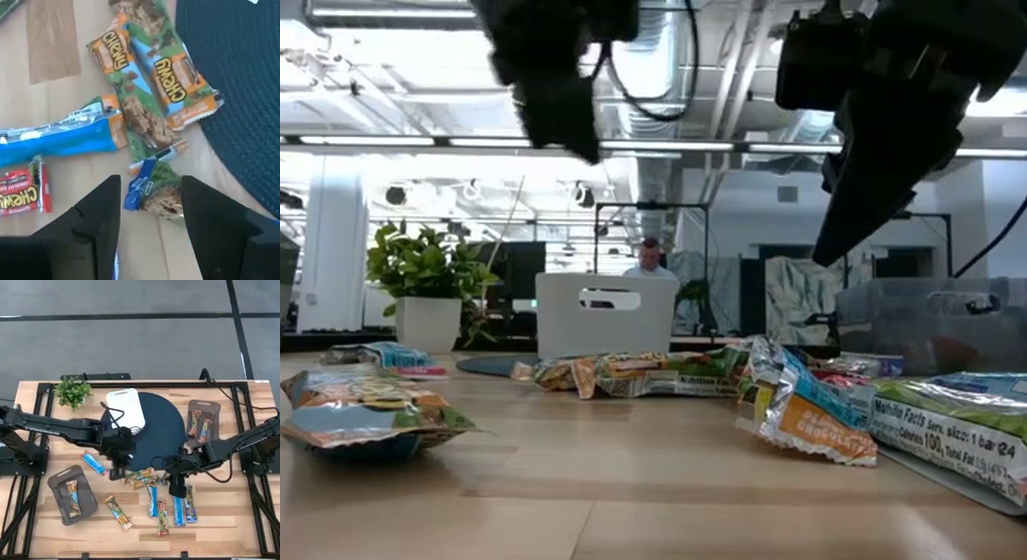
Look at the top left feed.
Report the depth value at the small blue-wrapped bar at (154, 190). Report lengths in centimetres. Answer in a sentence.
The small blue-wrapped bar at (154, 190) is at a depth of 17.3 centimetres.

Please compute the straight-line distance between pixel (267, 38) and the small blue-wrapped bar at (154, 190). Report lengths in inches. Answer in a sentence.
The segment joining pixel (267, 38) and the small blue-wrapped bar at (154, 190) has a length of 5.7 inches.

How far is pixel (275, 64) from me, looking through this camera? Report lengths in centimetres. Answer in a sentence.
From the viewpoint of this photo, pixel (275, 64) is 19.4 centimetres away.

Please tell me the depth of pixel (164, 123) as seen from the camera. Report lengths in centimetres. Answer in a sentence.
Pixel (164, 123) has a depth from the camera of 17.9 centimetres.

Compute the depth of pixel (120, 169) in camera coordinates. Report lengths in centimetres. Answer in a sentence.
Looking through the camera, pixel (120, 169) is about 19.3 centimetres away.

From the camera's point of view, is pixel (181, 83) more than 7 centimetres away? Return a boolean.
true

